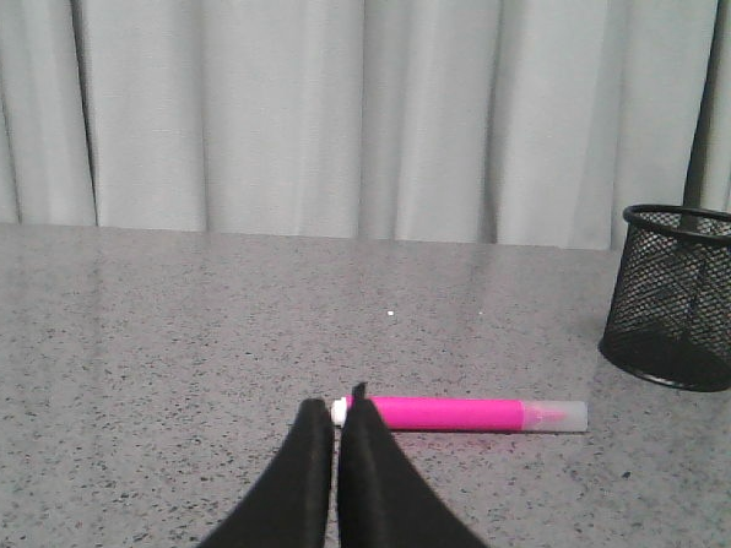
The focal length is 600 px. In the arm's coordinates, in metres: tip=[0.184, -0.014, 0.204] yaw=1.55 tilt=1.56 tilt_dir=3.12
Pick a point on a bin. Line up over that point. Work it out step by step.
Bin: pixel (671, 298)
Spot straight below the gripper: below the picture
Gap right in the picture ≈ 0.202 m
Gap up in the picture ≈ 0.235 m
Picture right, in the arm's axes = (cos(yaw), sin(yaw)) = (cos(1.55), sin(1.55)) = (0.021, 1.000)
Picture up, in the arm's axes = (-sin(yaw), cos(yaw)) = (-1.000, 0.021)
Move = gap right × picture right + gap up × picture up = 0.202 × (0.021, 1.000) + 0.235 × (-1.000, 0.021) = (-0.231, 0.207) m
Target = tip + move = (0.184, -0.014) + (-0.231, 0.207) = (-0.047, 0.193) m
Distance to move = √((-0.231)² + 0.207²) = 0.310 m
Lined up before the move (within 0.02 m)? 0.310 ≥ 0.02, so no
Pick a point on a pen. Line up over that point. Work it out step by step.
Pen: pixel (463, 413)
Spot straight below the gripper: below the picture
Gap right in the picture ≈ 0.068 m
Gap up in the picture ≈ 0.163 m
Picture right, in the arm's axes = (cos(yaw), sin(yaw)) = (cos(1.55), sin(1.55)) = (0.021, 1.000)
Picture up, in the arm's axes = (-sin(yaw), cos(yaw)) = (-1.000, 0.021)
Move = gap right × picture right + gap up × picture up = 0.068 × (0.021, 1.000) + 0.163 × (-1.000, 0.021) = (-0.162, 0.071) m
Target = tip + move = (0.184, -0.014) + (-0.162, 0.071) = (0.022, 0.057) m
Distance to move = √((-0.162)² + 0.071²) = 0.177 m
Lined up before the move (within 0.02 m)? 0.177 ≥ 0.02, so no
